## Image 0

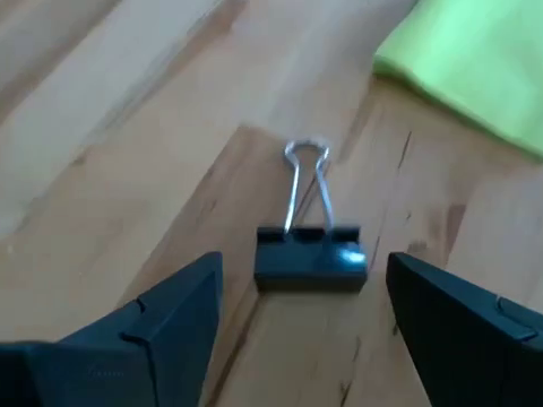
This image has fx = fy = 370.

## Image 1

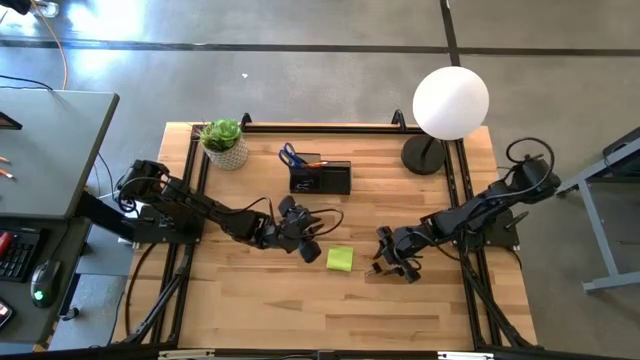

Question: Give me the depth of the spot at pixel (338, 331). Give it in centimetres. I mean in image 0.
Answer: 10.8

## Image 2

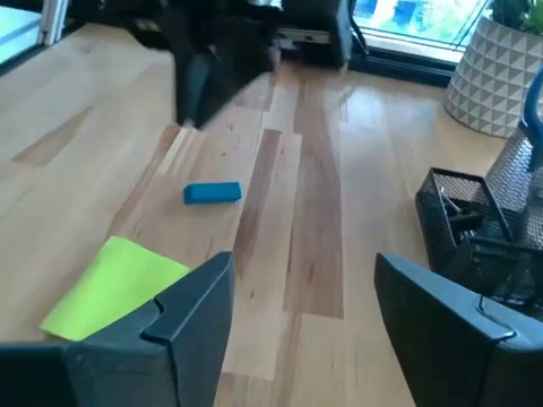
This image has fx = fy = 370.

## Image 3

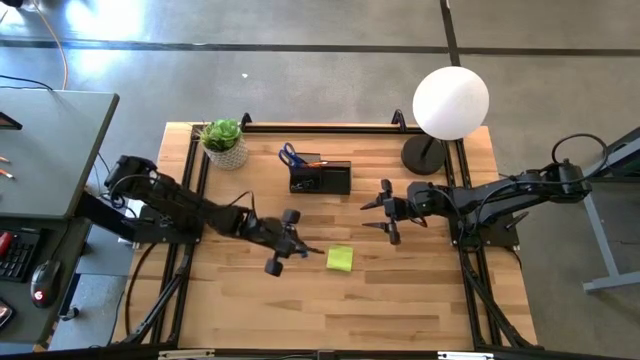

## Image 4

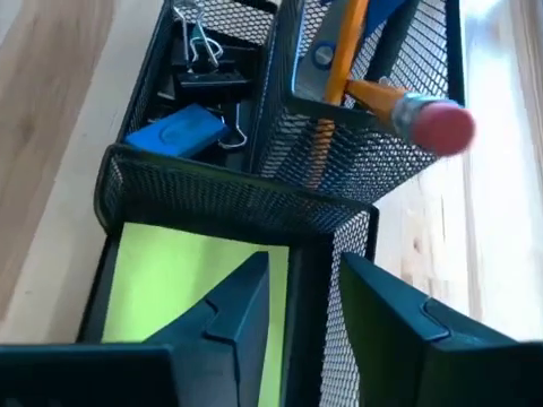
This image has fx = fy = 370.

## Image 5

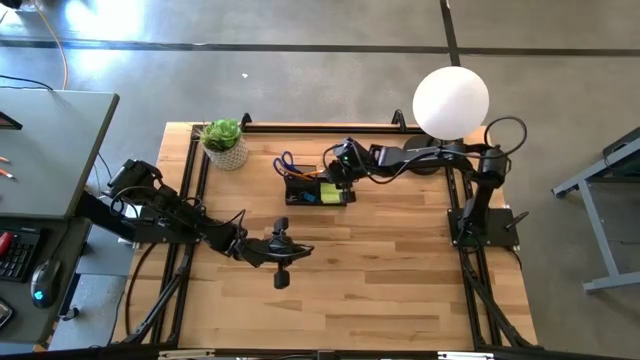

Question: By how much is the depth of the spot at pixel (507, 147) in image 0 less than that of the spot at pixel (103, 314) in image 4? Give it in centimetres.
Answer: 2.3

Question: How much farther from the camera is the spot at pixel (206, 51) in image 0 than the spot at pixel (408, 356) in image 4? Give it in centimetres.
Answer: 9.2

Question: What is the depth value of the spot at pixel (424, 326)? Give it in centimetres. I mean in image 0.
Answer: 8.5

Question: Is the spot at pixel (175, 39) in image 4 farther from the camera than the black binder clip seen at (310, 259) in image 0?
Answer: yes

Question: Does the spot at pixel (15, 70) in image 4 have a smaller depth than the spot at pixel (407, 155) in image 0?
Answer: no

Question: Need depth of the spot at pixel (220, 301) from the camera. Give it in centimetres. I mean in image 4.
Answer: 7.3

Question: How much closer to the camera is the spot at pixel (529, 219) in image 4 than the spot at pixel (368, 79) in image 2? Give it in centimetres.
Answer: 32.4

